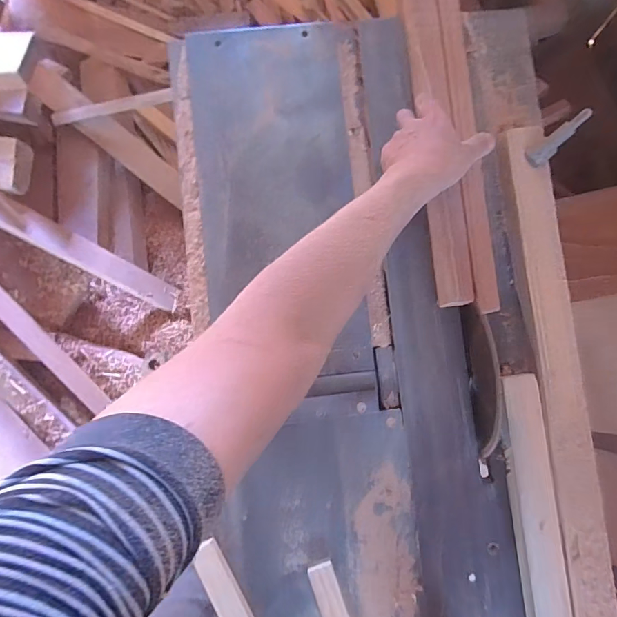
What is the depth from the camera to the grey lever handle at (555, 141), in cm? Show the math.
Opposite edges: (528, 163), (592, 113)
True size across the view ~ 10.2 cm
Apparent size = sqrt((592 - 528)**2 + (163 - 113)**2) = 81 px
Focal length ~ 410 px
Distance = focal length * true size / apparent size = 410 * 10.2 / 81 = 51.6 cm
